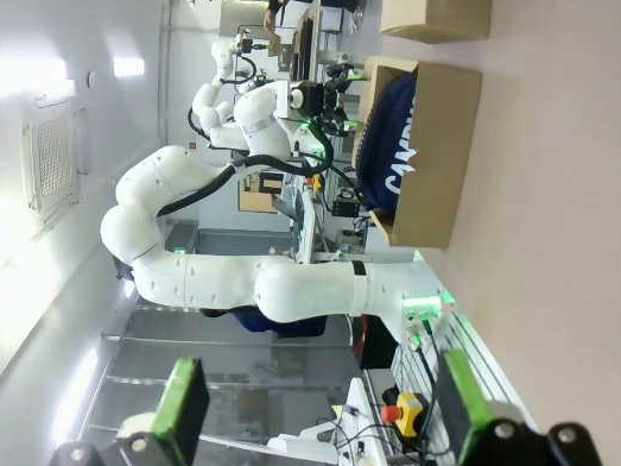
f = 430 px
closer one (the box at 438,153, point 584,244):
Point 584,244.
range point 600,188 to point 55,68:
10.2 feet.
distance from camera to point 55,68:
8.0 feet.
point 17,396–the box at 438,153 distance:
9.2 feet.
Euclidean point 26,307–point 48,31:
6.0 feet.
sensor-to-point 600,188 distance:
0.9 feet.
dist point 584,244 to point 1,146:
8.5 feet.
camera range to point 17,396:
7.0 feet.
